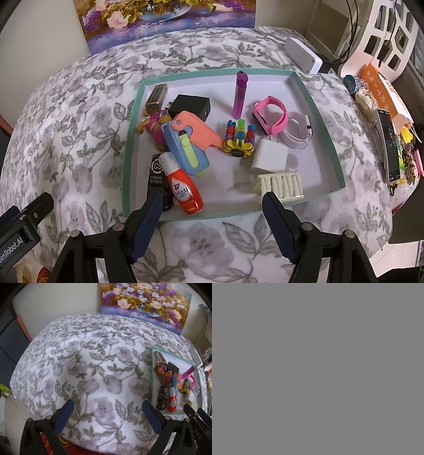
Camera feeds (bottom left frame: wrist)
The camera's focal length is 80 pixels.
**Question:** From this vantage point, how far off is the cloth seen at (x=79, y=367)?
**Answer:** Approximately 253 mm.

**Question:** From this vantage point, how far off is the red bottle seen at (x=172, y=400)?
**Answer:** Approximately 163 mm.

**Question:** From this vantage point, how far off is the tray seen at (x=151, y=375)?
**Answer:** Approximately 216 mm.

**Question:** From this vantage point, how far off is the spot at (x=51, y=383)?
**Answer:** Approximately 230 mm.

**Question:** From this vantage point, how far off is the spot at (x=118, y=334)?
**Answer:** Approximately 316 mm.

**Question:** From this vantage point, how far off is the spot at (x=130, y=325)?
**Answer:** Approximately 352 mm.

